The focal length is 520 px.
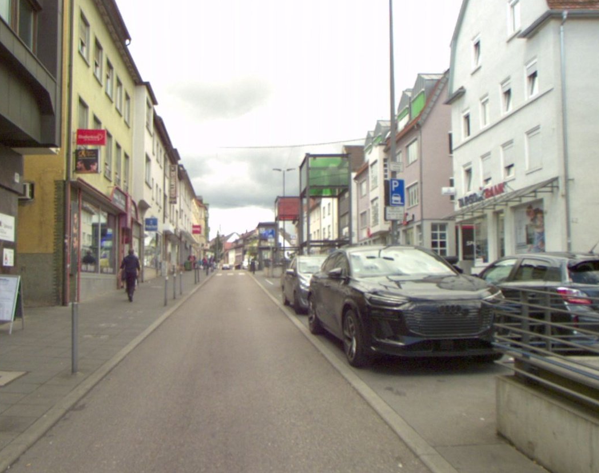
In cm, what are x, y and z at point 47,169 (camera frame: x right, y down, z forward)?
(-711, -186, 1373)

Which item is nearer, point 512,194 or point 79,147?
point 79,147

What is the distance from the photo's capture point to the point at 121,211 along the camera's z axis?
19.5m

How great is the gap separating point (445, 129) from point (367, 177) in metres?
14.9

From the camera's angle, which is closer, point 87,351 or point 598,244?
point 87,351

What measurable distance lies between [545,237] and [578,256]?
1.71m

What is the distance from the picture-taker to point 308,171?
21.4 metres

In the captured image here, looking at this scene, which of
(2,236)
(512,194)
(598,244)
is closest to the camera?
(2,236)

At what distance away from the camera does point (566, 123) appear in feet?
69.9

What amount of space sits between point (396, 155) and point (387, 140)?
12.8 ft

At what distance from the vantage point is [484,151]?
27.3m

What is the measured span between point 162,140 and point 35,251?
21.8 meters

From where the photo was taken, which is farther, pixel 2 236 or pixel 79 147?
pixel 79 147

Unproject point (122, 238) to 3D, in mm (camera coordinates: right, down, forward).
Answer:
(-7482, 81, 20825)

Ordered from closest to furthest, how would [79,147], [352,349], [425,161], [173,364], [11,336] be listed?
[352,349] → [173,364] → [11,336] → [79,147] → [425,161]

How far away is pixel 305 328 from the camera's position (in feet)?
37.3

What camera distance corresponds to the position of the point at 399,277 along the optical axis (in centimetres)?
915

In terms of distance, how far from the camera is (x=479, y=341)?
248 inches

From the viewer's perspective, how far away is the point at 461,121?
29897 mm

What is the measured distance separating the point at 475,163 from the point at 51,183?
2135 cm

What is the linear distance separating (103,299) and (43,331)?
21.9 feet

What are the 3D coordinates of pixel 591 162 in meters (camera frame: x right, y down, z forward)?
(10.55, -2.67, 21.35)

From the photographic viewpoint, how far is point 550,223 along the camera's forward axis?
21842 mm
